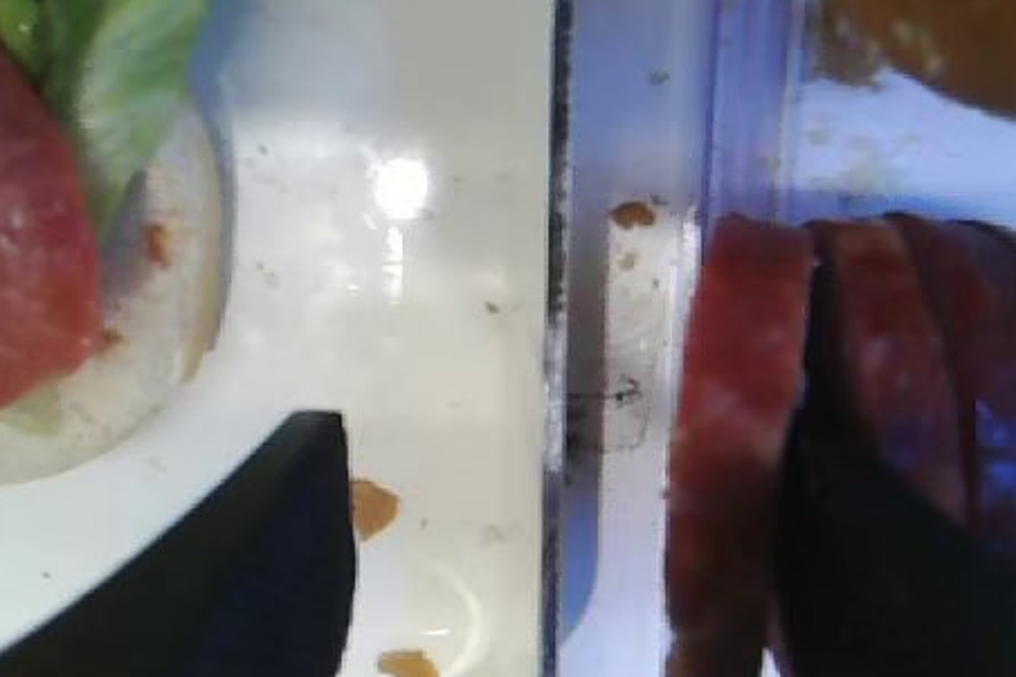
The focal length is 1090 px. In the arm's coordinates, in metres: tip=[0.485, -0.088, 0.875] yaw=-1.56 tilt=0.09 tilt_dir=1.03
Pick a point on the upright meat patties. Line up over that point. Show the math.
Upright meat patties: pixel (740, 457)
Spot straight below the gripper: (593, 281)
Gap right in the picture ~ 0.018 m
Gap up in the picture ~ 0.008 m (as if seen from straight overhead; perspective puts the point's pixel below the landing spot)
Picture right, in the arm's axes = (cos(yaw), sin(yaw)) = (cos(-1.56), sin(-1.56)) = (0.011, -1.000)
Picture up, in the arm's axes = (-sin(yaw), cos(yaw)) = (1.000, 0.011)
Move = gap right * picture right + gap up * picture up = 0.018 * (0.011, -1.000) + 0.008 * (1.000, 0.011) = (0.008, -0.018) m
New position = tip + move = (0.485, -0.088) + (0.008, -0.018) = (0.493, -0.106) m
Length of the move = sqrt(0.008**2 + (-0.018)**2) = 0.01970 m
Lined up before moving (within 0.02 m)? 0.01970 < 0.02, so yes
